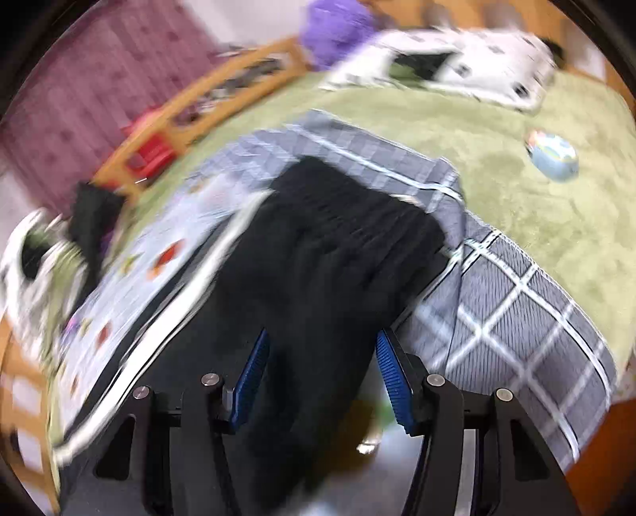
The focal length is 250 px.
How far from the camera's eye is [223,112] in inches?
32.72

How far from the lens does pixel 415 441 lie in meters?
0.10

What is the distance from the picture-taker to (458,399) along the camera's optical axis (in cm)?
6.3

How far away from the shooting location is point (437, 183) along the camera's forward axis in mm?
176

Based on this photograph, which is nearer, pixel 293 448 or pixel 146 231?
pixel 293 448

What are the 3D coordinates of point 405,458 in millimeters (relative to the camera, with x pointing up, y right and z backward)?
(-96, 42, -92)

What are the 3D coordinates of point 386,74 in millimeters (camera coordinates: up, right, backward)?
(484, 156, -447)

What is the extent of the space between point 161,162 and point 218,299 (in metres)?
1.77

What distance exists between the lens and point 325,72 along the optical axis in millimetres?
819

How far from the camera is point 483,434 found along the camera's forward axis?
5.3 centimetres

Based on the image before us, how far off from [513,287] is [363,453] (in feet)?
0.42

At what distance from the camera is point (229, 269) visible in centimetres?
17.0

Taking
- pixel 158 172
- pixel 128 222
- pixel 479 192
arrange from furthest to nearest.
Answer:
1. pixel 158 172
2. pixel 128 222
3. pixel 479 192

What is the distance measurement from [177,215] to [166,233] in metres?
0.04

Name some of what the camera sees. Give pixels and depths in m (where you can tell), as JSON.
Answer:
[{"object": "grey checked cloth", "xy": [516, 310], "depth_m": 0.108}, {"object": "purple plush", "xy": [338, 28]}, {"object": "pants", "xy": [318, 246]}]

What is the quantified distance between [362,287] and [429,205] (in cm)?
9.3

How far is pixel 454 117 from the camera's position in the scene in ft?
0.86

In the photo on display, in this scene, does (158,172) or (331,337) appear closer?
(331,337)
